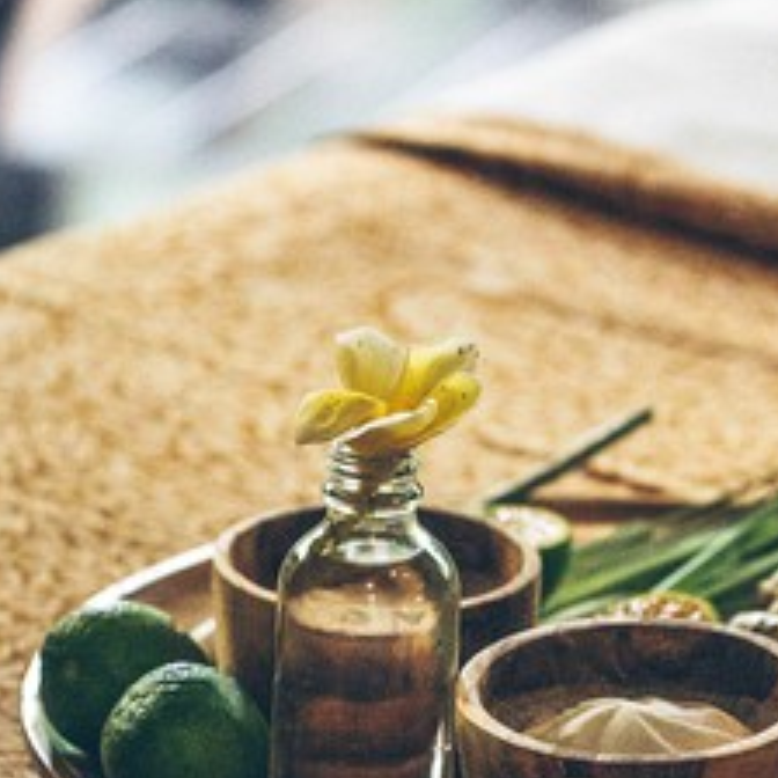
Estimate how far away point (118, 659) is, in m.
1.267
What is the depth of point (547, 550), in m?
1.359
